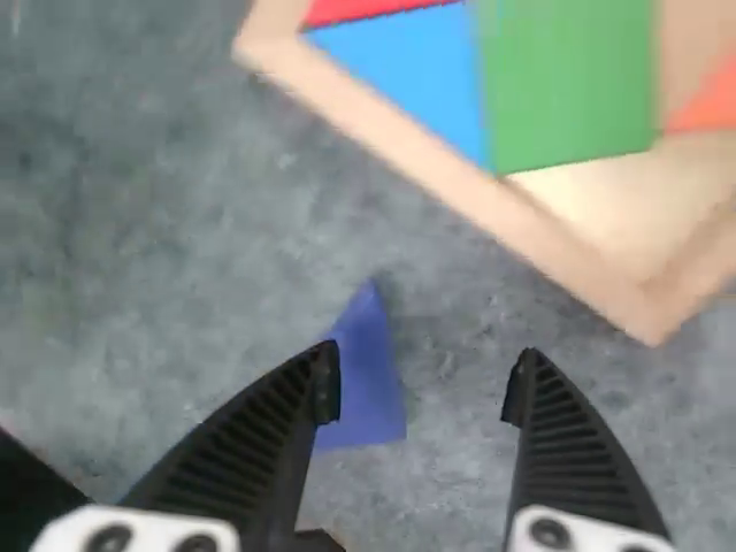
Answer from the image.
Question: How far into the scene is the tray at (552, 236), counting from the camera?
Answer: About 5 inches

Question: Could you work out the distance between the dark blue triangle at (359, 374) and the surface at (327, 62)?
Answer: About 3 inches

Question: The dark blue triangle at (359, 374) — depth?
Answer: About 5 inches

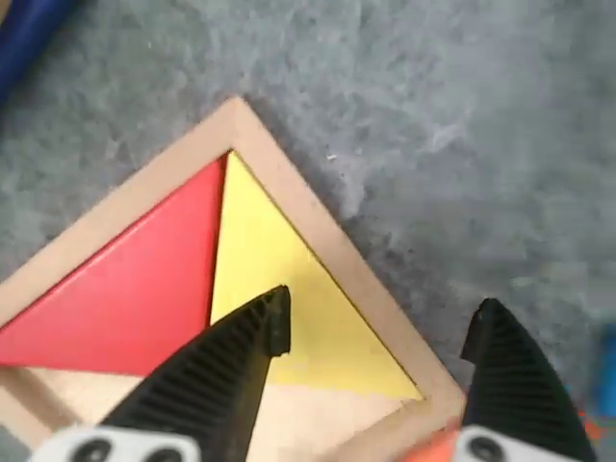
Question: How far into the scene is the corner triangle at (261, 242), counting from the camera?
Answer: About 5 inches

Question: Could you work out the distance between the tray at (318, 224) and the surface at (95, 328)?
Answer: About 3 inches

Question: The surface at (352, 149) — depth?
Answer: About 5 inches

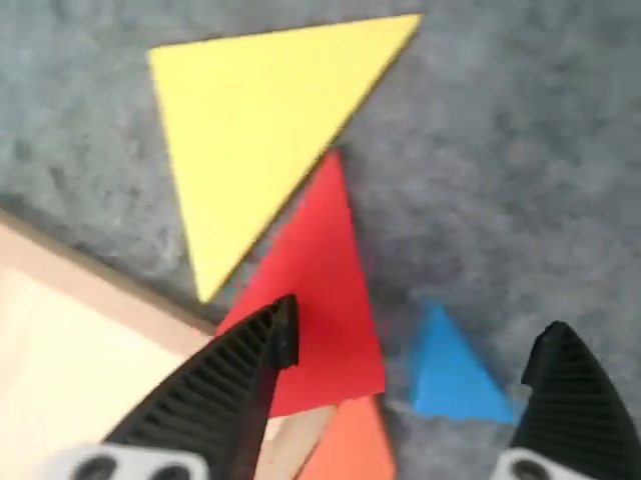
Question: How far into the scene is the small blue triangle at (451, 375), counting from the camera?
Answer: About 5 inches

Question: Could you work out the distance between the surface at (151, 95) and the small blue triangle at (451, 375)?
Answer: About 5 inches

Question: The red triangle at (316, 310) — depth?
Answer: About 5 inches

